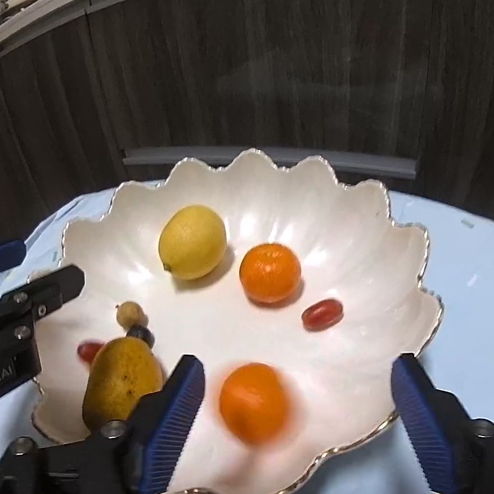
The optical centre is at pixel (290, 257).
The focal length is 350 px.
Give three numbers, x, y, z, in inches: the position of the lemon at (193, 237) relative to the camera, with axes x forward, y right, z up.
(9.9, -3.0, 0.9)

